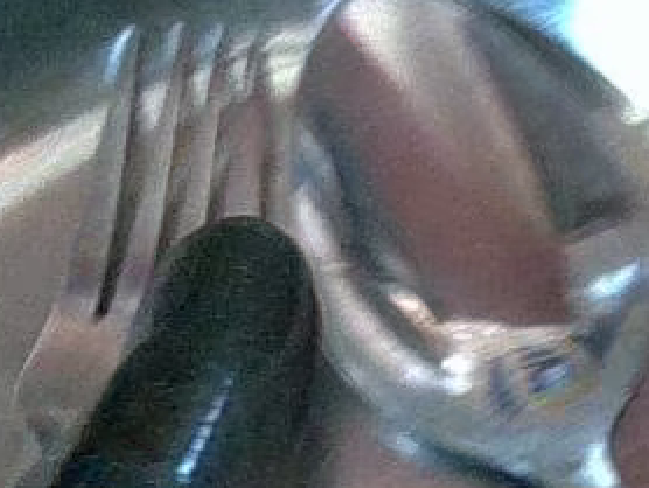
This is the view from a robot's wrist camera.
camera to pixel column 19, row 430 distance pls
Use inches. ~4.6in
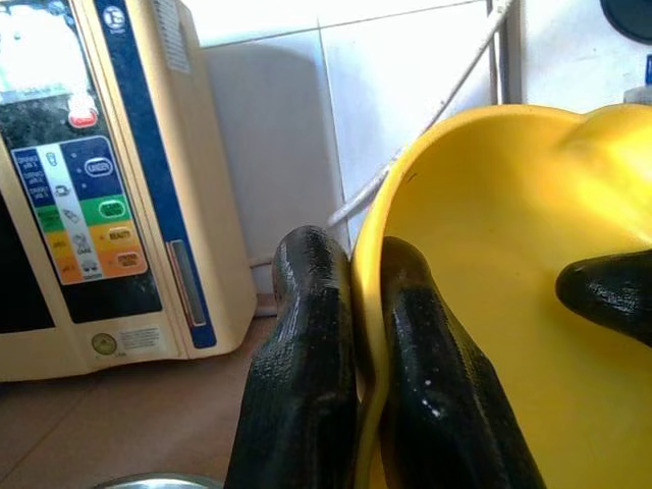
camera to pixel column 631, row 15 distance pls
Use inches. ~15.5in
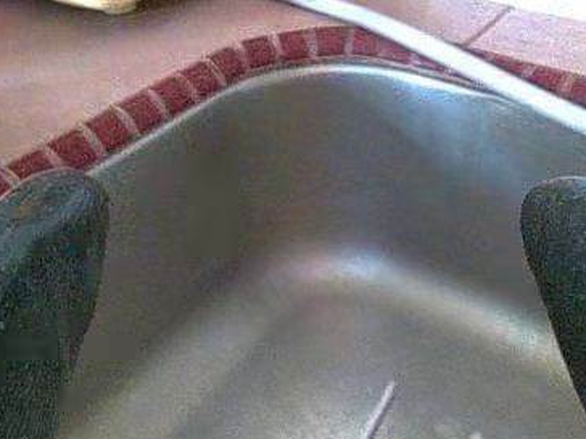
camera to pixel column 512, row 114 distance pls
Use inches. ~11.2in
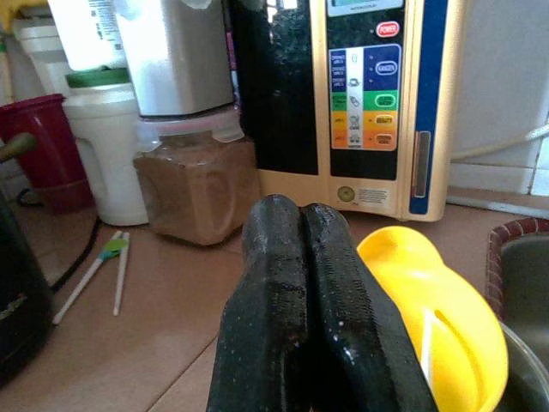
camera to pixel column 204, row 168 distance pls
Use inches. ~13.9in
